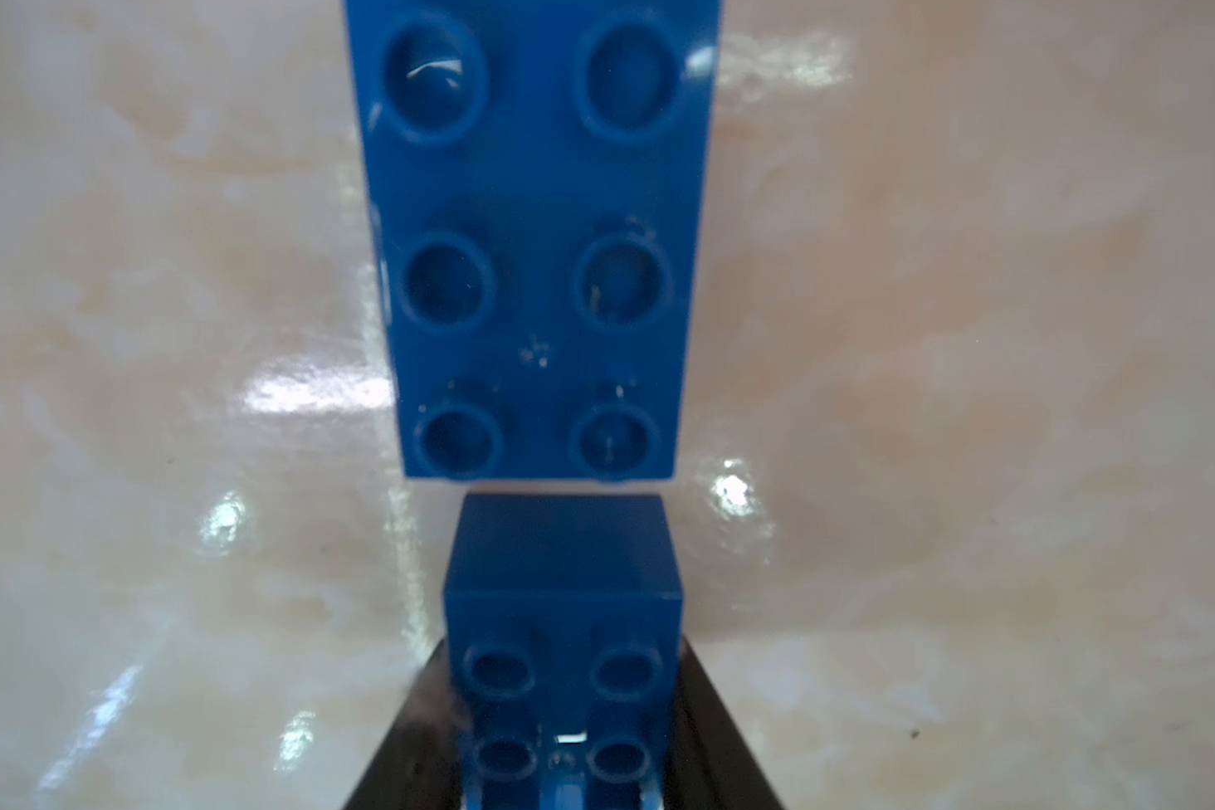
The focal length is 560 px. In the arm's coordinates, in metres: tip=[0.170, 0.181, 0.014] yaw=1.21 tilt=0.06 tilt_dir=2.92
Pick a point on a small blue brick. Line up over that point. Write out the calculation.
Small blue brick: at (559, 751)
Spot straight below the gripper: (557, 672)
Offset right in the picture ≈ 0.000 m
Offset up in the picture ≈ 0.004 m
Picture right, in the arm's axes = (cos(yaw), sin(yaw)) = (cos(1.21), sin(1.21)) = (0.353, 0.936)
Picture up, in the arm's axes = (-sin(yaw), cos(yaw)) = (-0.936, 0.353)
Move = offset right * picture right + offset up * picture up = 0.000 * (0.353, 0.936) + 0.004 * (-0.936, 0.353) = (-0.004, 0.001) m
Goal = tip + move = (0.170, 0.181) + (-0.004, 0.001) = (0.166, 0.182) m
Length of the move = sqrt((-0.004)^2 + 0.001^2) = 0.004 m
Lined up to begin with (within 0.02 m)? 0.004 < 0.02, so yes
